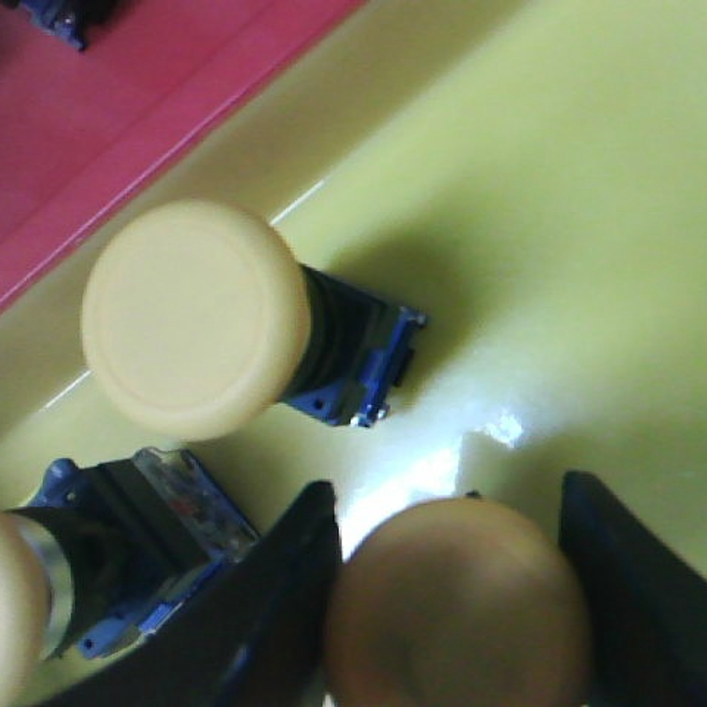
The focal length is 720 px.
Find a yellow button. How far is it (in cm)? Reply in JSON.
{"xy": [196, 312], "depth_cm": 11.2}
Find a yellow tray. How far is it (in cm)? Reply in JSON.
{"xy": [645, 209], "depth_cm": 17.3}
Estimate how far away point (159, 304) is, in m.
0.113
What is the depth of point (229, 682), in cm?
6.5
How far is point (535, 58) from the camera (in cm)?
18.3
